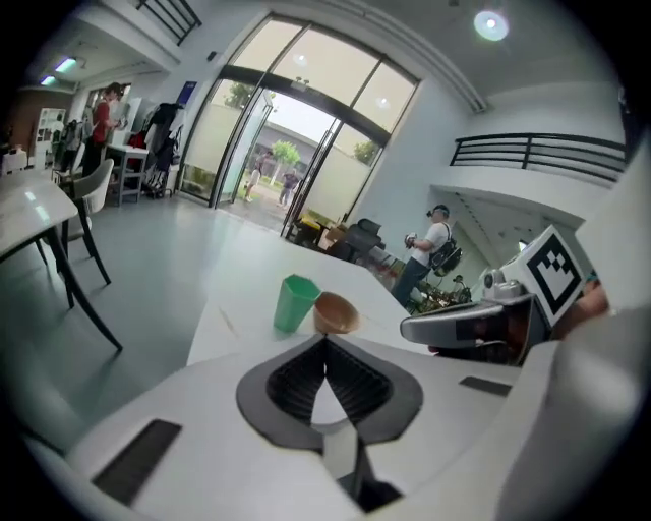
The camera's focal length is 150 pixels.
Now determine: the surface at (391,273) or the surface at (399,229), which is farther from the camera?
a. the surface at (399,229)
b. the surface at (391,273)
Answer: a. the surface at (399,229)
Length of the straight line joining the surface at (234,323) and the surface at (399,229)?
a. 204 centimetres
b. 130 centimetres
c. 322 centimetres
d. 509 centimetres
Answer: c. 322 centimetres
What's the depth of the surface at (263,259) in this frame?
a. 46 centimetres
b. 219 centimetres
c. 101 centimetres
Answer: a. 46 centimetres
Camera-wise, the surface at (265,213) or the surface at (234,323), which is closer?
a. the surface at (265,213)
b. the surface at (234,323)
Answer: b. the surface at (234,323)
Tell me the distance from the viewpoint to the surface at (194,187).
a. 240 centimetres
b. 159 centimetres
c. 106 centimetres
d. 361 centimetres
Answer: a. 240 centimetres
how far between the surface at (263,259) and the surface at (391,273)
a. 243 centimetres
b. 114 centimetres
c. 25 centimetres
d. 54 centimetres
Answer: a. 243 centimetres
